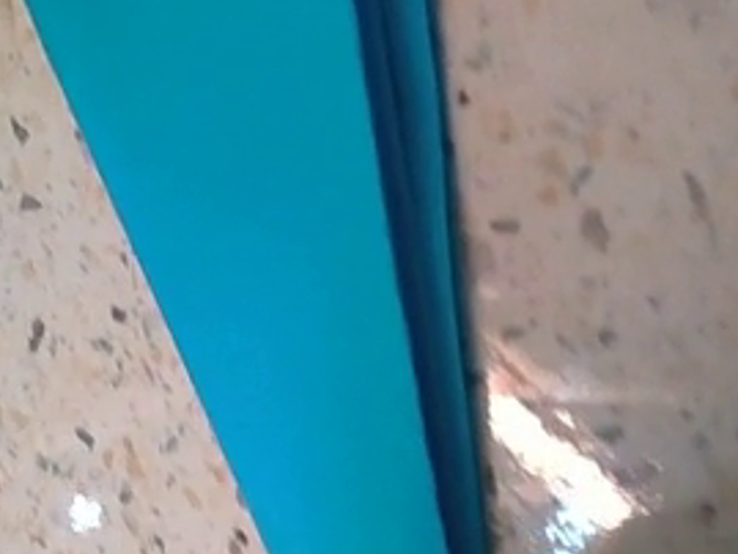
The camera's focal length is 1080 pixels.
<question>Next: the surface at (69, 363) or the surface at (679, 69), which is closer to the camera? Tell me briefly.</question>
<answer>The surface at (679, 69) is closer.</answer>
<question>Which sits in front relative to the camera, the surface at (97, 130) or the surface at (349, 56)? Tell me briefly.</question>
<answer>The surface at (349, 56) is the nearer one.</answer>
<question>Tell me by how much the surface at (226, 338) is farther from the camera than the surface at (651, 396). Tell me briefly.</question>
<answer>2.5 centimeters farther.</answer>
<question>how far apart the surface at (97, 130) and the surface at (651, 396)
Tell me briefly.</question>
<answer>I get 6.1 centimeters.</answer>
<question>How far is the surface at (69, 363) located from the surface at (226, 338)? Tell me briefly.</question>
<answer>Estimated: 2.6 centimeters.</answer>
